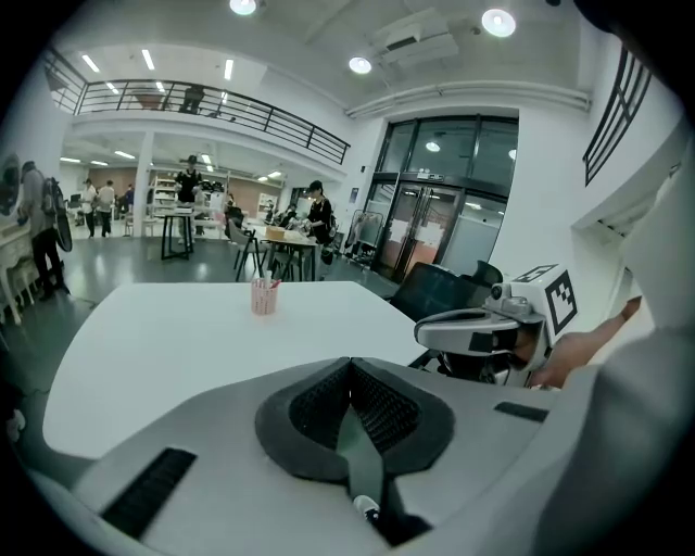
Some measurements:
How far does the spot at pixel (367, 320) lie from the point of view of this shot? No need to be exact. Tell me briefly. Around 0.7 metres.
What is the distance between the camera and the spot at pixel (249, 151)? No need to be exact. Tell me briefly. 3.5 metres.
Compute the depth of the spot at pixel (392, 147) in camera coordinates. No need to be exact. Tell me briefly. Depth: 4.2 metres.
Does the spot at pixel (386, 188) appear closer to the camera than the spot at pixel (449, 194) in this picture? No
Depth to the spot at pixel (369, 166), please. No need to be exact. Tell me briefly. 4.3 metres or so.
